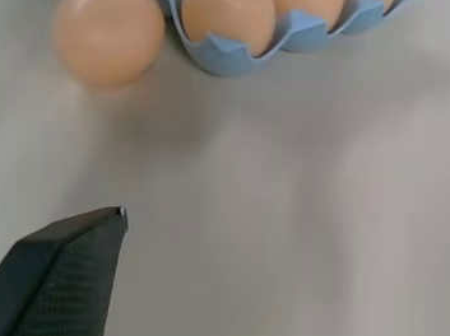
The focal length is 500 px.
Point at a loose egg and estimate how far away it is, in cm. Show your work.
Position in the image: (107, 31)
Edges: (60, 60), (154, 3)
Apparent size = √((154 - 60)² + (60 - 3)²) = 110 px
Real size ≈ 4.3 cm
Depth = focal length × real size / apparent size = 500 × 4.3 / 110 = 19.5 cm
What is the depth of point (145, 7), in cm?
19.8
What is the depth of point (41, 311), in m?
0.065
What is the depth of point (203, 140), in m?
0.217
